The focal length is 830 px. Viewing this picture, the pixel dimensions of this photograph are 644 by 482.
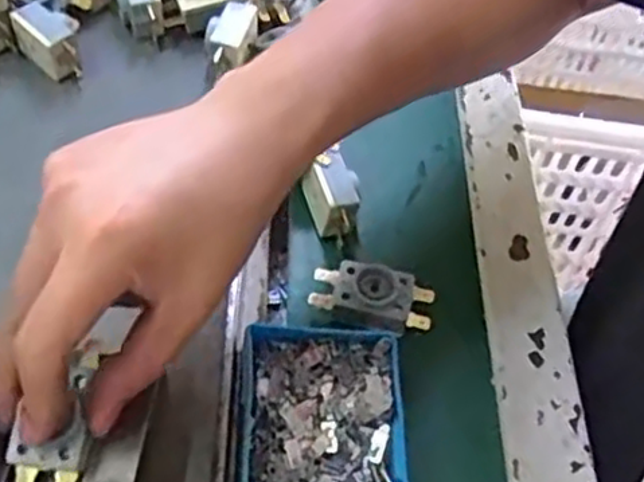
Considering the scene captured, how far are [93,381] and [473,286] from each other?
0.684 ft

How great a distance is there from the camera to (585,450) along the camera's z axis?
38.6cm

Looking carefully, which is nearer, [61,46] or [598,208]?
[61,46]

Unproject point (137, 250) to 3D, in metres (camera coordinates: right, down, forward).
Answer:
(-0.061, 0.003, 0.275)

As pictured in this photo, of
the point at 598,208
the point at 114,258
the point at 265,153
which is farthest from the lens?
the point at 598,208

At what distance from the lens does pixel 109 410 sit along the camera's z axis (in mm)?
303

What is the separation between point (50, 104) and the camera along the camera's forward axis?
445 mm

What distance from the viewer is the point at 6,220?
1.319ft

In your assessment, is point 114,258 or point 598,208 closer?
point 114,258

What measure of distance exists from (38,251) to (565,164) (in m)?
0.562

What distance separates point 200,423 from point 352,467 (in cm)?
6.8

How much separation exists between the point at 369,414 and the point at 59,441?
0.447ft

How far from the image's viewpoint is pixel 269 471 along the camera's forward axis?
0.356 metres

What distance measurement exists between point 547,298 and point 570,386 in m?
0.049

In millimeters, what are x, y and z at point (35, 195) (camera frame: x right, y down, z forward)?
(-143, -23, 411)

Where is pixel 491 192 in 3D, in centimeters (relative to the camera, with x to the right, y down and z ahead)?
(9.5, -2.7, 46.8)

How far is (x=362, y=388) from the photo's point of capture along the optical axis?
377 mm

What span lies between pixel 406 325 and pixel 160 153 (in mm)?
165

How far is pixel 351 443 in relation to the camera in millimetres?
366

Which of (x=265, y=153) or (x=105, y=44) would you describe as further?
(x=105, y=44)

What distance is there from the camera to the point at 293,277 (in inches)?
17.37

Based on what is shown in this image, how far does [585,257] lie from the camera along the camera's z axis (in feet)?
2.768

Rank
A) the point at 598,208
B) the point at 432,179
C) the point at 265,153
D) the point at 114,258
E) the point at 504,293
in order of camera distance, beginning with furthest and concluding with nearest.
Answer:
the point at 598,208
the point at 432,179
the point at 504,293
the point at 265,153
the point at 114,258
